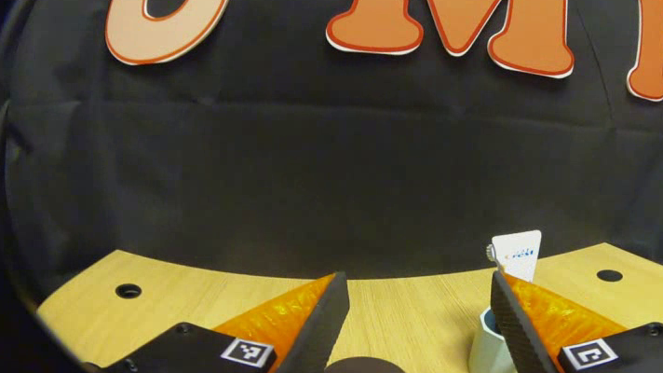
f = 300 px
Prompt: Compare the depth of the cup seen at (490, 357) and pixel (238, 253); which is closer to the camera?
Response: The cup seen at (490, 357), by the look of it.

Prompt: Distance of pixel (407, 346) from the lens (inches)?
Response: The depth is 13.9 inches.

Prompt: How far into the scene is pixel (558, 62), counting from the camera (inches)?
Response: Roughly 12.1 inches.

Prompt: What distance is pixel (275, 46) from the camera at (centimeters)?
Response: It's 33.8 centimeters away.

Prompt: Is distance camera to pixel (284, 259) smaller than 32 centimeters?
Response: No.

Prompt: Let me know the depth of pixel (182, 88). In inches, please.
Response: It's 14.6 inches away.

